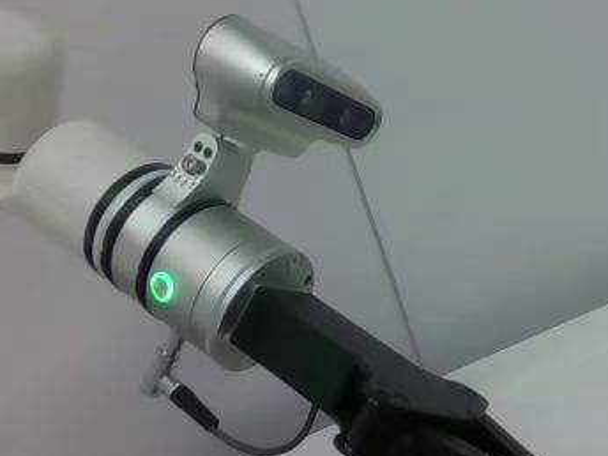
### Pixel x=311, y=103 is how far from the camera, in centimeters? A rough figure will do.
49 cm

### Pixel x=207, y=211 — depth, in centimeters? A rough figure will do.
51 cm

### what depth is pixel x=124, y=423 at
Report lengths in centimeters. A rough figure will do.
80 cm

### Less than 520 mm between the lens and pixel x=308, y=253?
no

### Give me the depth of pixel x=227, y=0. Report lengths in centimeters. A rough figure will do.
77 cm

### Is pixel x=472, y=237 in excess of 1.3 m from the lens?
no

